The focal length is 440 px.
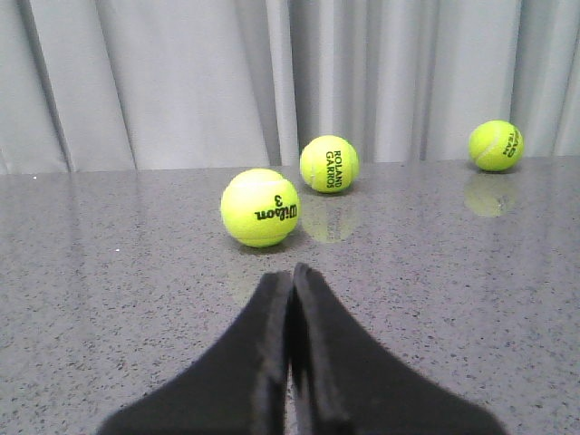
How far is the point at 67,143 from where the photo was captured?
2.117ft

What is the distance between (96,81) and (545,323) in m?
0.589

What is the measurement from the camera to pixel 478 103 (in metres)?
0.643

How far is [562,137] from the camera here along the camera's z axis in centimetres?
65.6

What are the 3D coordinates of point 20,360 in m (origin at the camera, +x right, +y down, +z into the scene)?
(-0.159, 0.096, 0.263)

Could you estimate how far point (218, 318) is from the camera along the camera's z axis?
295 mm

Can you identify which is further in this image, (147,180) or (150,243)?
(147,180)

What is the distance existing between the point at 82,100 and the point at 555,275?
1.954ft

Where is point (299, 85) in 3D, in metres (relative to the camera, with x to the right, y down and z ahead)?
(0.013, -0.163, 0.647)

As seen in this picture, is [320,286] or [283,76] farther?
[283,76]

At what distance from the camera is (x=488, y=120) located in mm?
650

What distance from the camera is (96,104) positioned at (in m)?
0.625

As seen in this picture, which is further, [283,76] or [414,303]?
[283,76]

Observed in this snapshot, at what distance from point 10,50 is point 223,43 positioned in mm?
278

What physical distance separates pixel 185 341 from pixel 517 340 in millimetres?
198

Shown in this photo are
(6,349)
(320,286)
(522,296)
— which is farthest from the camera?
(522,296)

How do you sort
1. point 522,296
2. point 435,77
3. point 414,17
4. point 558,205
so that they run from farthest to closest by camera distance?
point 435,77 > point 414,17 > point 558,205 > point 522,296

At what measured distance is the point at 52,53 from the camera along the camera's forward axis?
23.27 inches

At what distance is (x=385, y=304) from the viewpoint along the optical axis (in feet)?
0.994

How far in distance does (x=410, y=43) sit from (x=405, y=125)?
113 millimetres

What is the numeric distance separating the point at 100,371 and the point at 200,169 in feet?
1.429

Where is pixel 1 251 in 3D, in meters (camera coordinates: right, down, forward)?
(-0.265, 0.050, 0.411)

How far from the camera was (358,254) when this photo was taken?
0.376 metres
